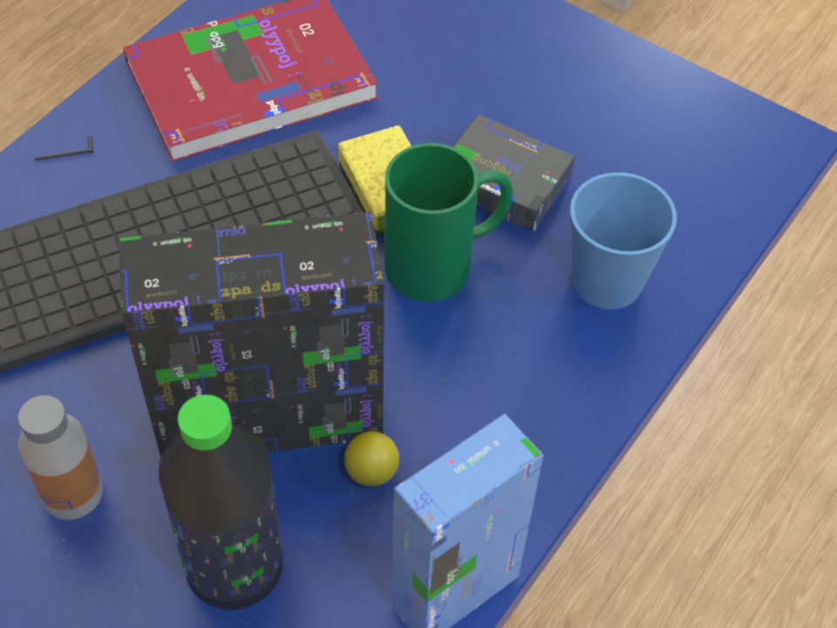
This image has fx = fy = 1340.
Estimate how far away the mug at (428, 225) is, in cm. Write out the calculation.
Actual size ≈ 12.7 cm
Opposite edges: (396, 290), (464, 154)
Apparent size = sqrt((464 - 396)^2 + (290 - 154)^2) = 152 px
Distance = focal length * actual size / apparent size = 1340 * 12.7 / 152 = 112.0 cm
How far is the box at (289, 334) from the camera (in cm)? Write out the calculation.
Actual size ≈ 16.4 cm
Opposite edges: (133, 351), (383, 325)
Apparent size = sqrt((383 - 133)^2 + (351 - 325)^2) = 251 px
Distance = focal length * actual size / apparent size = 1340 * 16.4 / 251 = 87.6 cm
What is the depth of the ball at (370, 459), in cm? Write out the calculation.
Actual size ≈ 3.8 cm
Opposite edges: (360, 482), (383, 434)
Apparent size = sqrt((383 - 360)^2 + (482 - 434)^2) = 53 px
Distance = focal length * actual size / apparent size = 1340 * 3.8 / 53 = 96.1 cm
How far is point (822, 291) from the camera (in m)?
1.907
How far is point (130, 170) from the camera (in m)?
1.160
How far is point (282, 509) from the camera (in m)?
0.975
